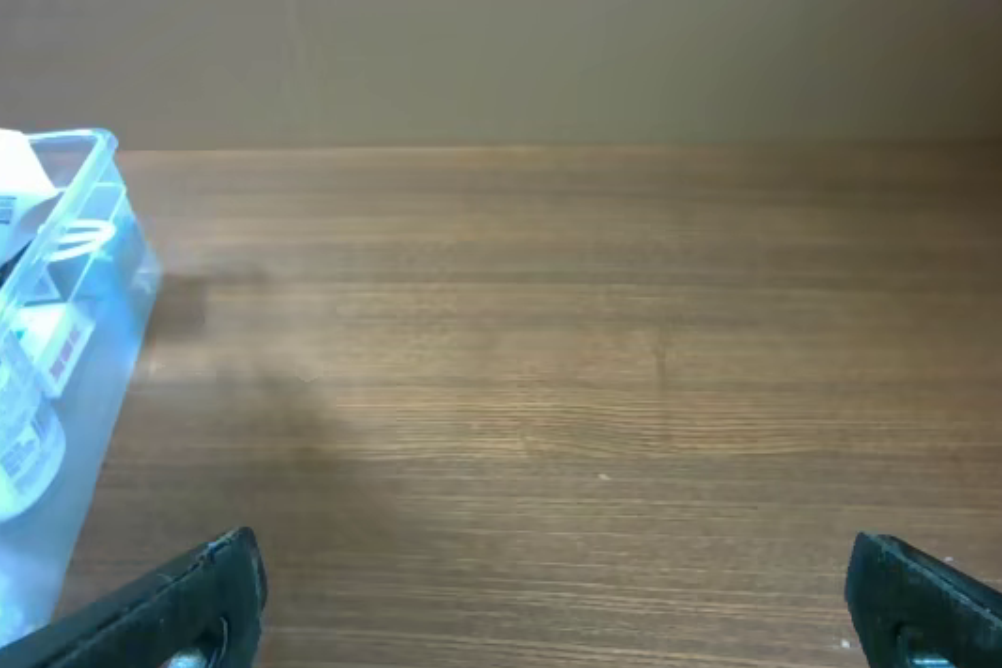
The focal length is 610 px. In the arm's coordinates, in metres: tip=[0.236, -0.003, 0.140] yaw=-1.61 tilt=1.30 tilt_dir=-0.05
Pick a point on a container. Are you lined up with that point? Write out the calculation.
Container: pixel (61, 326)
Going straight down, the gripper lands: below the picture
Gap right in the picture ≈ -0.248 m
Gap up in the picture ≈ 0.176 m
Picture right, in the arm's axes = (cos(yaw), sin(yaw)) = (cos(-1.61), sin(-1.61)) = (-0.039, -0.999)
Picture up, in the arm's axes = (-sin(yaw), cos(yaw)) = (0.999, -0.039)
Move = gap right × picture right + gap up × picture up = -0.248 × (-0.039, -0.999) + 0.176 × (0.999, -0.039) = (0.185, 0.241) m
Target = tip + move = (0.236, -0.003) + (0.185, 0.241) = (0.421, 0.238) m
Length of the move = √(0.185² + 0.241²) = 0.304 m
Lined up (within 0.02 m)? 0.304 ≥ 0.02, so no
